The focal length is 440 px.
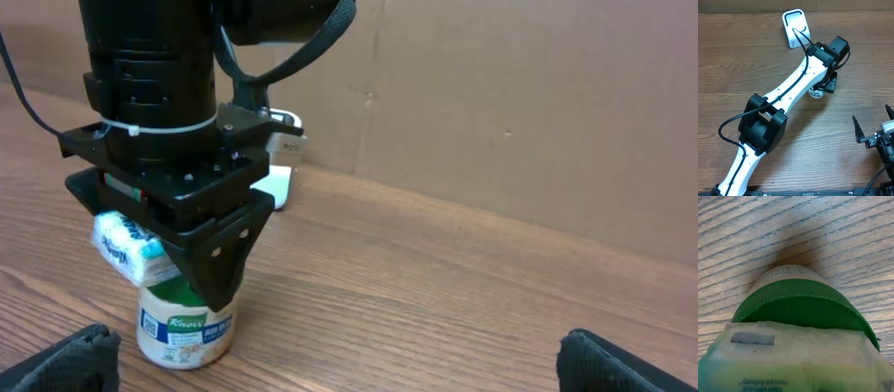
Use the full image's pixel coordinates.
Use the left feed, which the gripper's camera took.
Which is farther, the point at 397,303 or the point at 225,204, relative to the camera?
the point at 397,303

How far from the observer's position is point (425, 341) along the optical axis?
36.8 cm

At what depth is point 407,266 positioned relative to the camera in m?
0.465

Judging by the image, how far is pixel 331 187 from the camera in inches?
24.02

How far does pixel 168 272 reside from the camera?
0.790 ft

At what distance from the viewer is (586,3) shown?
498mm

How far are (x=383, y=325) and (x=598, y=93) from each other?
15.46 inches

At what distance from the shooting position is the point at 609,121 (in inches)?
21.15

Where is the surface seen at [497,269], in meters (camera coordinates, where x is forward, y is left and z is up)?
(0.488, -0.165, -0.082)

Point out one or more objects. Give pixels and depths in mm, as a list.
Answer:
- jar (185, 329): 272 mm

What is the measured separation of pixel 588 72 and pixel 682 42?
9.6 centimetres

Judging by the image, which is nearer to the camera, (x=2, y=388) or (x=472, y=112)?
(x=2, y=388)

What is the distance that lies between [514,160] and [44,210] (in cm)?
55.8

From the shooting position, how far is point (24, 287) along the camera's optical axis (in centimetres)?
35.0

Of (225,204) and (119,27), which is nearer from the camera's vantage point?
(119,27)

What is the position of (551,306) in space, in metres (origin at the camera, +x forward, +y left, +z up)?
(0.441, -0.203, -0.111)

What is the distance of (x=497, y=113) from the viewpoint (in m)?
0.572
